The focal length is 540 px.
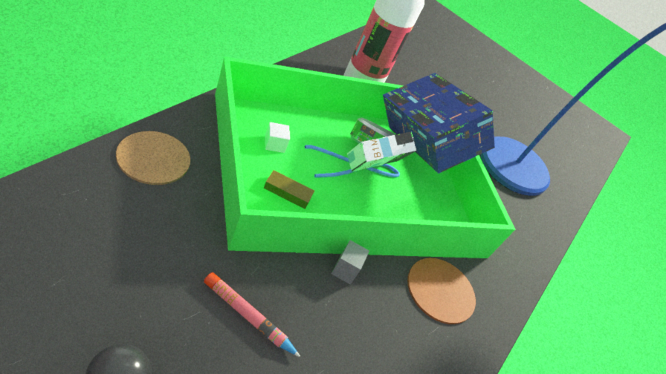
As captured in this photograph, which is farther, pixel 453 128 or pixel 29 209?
pixel 453 128

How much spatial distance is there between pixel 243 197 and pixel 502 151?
0.557 meters

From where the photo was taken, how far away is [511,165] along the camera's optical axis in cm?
98.5

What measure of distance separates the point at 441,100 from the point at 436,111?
0.031 metres

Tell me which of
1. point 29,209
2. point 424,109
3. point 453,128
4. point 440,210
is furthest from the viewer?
point 440,210

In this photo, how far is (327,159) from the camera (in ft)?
2.794

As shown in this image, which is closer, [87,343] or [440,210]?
[87,343]

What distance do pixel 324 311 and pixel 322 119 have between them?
1.183 ft

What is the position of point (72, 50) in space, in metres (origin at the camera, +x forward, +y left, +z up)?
(2.103, 1.011, 0.529)

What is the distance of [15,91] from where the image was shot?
1.875m

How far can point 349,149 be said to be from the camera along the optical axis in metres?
0.886

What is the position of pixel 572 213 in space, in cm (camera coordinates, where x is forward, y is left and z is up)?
(98.4, -43.5, -4.8)

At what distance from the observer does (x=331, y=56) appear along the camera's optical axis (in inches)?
41.56

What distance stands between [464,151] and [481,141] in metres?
0.029

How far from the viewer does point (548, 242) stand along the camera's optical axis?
0.907 m

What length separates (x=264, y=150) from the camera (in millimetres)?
819

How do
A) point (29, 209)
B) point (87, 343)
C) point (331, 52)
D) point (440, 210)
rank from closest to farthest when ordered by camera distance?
1. point (87, 343)
2. point (29, 209)
3. point (440, 210)
4. point (331, 52)

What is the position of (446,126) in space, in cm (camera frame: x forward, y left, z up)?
(75.8, -15.9, 8.5)

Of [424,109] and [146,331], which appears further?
[424,109]

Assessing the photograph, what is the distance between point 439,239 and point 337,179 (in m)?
0.181

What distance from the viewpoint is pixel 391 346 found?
671 mm

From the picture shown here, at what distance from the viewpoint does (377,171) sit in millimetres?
866

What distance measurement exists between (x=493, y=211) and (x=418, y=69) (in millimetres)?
433
